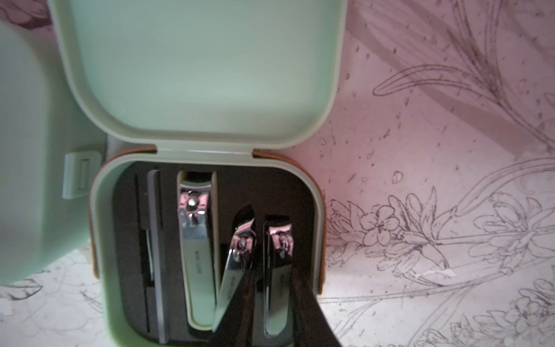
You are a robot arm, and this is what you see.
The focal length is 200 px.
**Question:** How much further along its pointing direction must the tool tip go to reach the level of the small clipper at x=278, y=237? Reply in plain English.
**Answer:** In the gripper's forward direction, the gap from the tips to the small clipper at x=278, y=237 measures 0.7 cm.

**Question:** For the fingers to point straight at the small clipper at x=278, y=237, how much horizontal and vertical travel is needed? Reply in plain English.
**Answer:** Depth aside, aligning with the small clipper at x=278, y=237 needs a move of 0.2 cm right and 1.9 cm up.

